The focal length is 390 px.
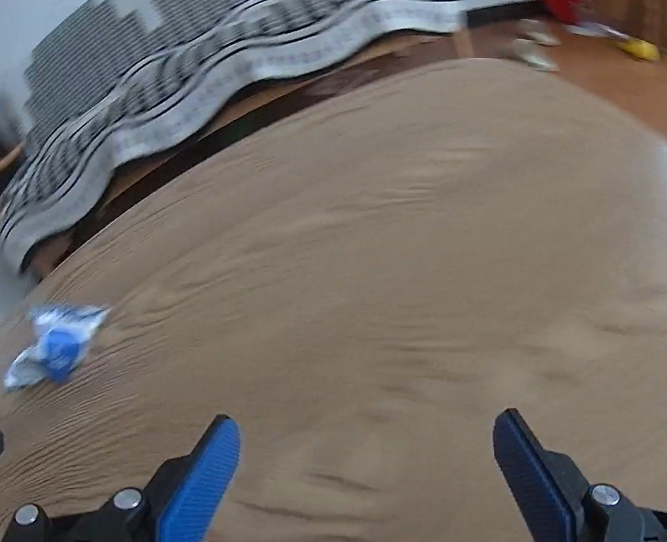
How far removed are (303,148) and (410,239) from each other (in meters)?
0.185

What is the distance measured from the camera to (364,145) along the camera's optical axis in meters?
0.345

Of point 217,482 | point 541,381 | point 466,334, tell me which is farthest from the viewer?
point 466,334

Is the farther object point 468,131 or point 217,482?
point 468,131

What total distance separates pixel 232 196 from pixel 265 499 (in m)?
0.282

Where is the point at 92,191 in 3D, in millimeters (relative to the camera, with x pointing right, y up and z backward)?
(-719, 255, -982)

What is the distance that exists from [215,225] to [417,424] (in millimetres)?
259

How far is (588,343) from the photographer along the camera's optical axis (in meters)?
0.167

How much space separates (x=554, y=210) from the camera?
8.96 inches

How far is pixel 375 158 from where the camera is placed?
326 millimetres

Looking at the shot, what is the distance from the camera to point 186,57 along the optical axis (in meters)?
0.933

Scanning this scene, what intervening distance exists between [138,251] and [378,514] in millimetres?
356

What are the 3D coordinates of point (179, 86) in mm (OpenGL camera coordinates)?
(-418, 502, -901)

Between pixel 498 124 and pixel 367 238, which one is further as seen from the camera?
pixel 498 124

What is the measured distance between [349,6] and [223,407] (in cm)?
101.0

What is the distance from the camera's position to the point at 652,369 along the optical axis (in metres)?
0.143

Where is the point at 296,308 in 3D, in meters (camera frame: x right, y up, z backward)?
(-0.024, -0.024, -0.251)

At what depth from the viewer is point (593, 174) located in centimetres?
23.5

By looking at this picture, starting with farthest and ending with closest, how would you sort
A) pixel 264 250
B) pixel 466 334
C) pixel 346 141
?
pixel 346 141 > pixel 264 250 > pixel 466 334

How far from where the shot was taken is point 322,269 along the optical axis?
10.42 inches

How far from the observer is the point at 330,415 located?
0.643ft

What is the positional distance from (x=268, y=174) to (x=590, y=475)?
356 mm

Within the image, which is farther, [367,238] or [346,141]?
[346,141]
